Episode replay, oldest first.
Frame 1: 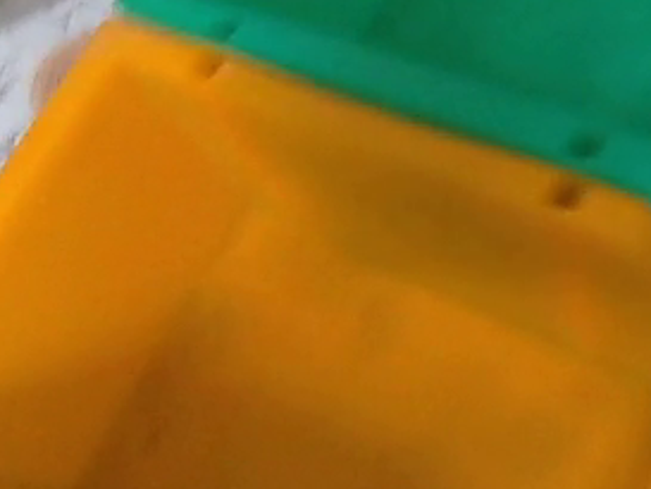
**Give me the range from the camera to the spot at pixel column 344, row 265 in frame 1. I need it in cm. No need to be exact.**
The distance from the camera to the spot at pixel column 344, row 265 in frame 1 comes out to 27 centimeters.

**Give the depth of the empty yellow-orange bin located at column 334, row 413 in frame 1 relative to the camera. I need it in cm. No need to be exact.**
From where the picture was taken, the empty yellow-orange bin located at column 334, row 413 in frame 1 is about 25 centimeters away.

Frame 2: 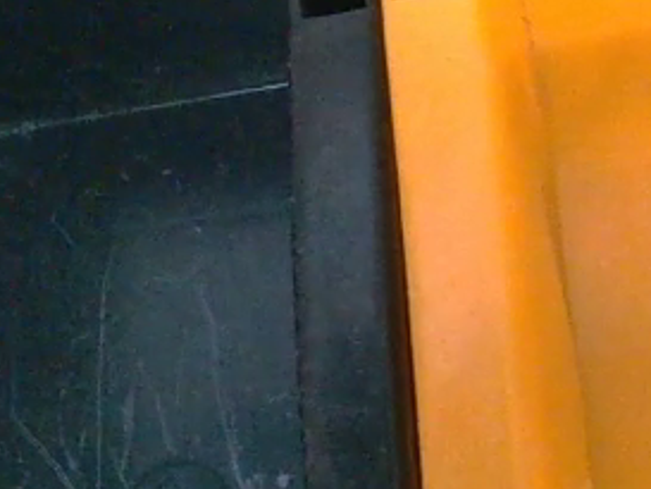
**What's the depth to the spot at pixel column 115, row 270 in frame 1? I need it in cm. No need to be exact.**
The spot at pixel column 115, row 270 in frame 1 sits 25 centimeters from the camera.

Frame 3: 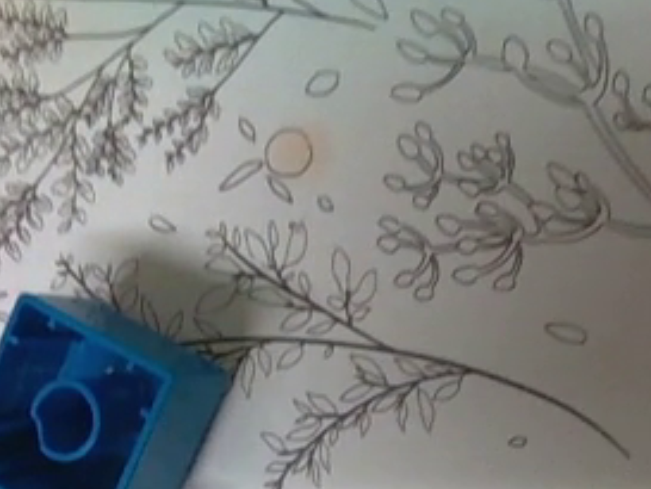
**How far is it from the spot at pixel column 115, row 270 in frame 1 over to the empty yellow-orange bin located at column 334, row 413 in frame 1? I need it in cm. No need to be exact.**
The spot at pixel column 115, row 270 in frame 1 and the empty yellow-orange bin located at column 334, row 413 in frame 1 are 7 centimeters apart.

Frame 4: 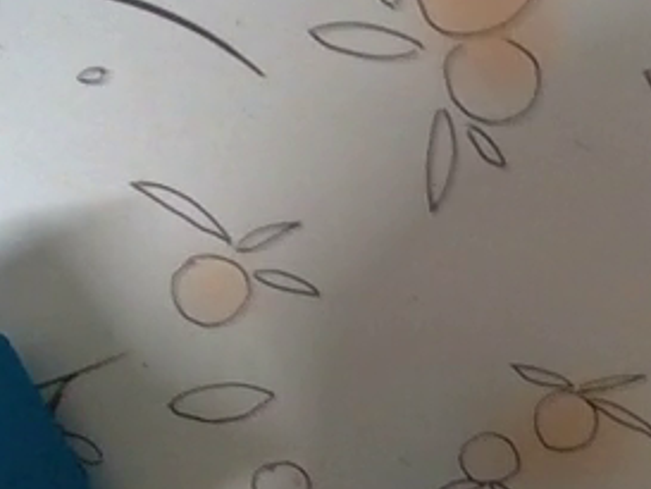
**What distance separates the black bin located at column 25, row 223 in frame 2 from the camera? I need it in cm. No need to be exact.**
The black bin located at column 25, row 223 in frame 2 lies at roughly 18 centimeters from the camera.

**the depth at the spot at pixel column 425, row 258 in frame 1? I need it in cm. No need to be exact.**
The depth at the spot at pixel column 425, row 258 in frame 1 is 24 centimeters.

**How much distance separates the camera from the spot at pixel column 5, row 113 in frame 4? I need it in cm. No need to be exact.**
Seen from the camera, the spot at pixel column 5, row 113 in frame 4 lies at a depth of 10 centimeters.

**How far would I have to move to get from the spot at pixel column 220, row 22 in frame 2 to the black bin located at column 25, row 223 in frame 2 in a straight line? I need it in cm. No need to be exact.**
The spot at pixel column 220, row 22 in frame 2 and the black bin located at column 25, row 223 in frame 2 sit about 6 centimeters from each other.

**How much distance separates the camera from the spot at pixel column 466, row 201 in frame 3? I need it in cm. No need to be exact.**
The distance between the lens and the spot at pixel column 466, row 201 in frame 3 is 16 centimeters.

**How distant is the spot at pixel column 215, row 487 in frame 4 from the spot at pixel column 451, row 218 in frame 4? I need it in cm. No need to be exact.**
The Euclidean distance from the spot at pixel column 451, row 218 in frame 4 to the spot at pixel column 215, row 487 in frame 4 measures 4 centimeters.

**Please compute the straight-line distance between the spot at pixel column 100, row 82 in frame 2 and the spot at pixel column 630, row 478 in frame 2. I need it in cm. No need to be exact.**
Taking depth into account, the spot at pixel column 100, row 82 in frame 2 and the spot at pixel column 630, row 478 in frame 2 are 11 centimeters apart.

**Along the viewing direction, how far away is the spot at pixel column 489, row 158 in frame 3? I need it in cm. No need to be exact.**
Relative to the camera, the spot at pixel column 489, row 158 in frame 3 sits at a depth of 16 centimeters.

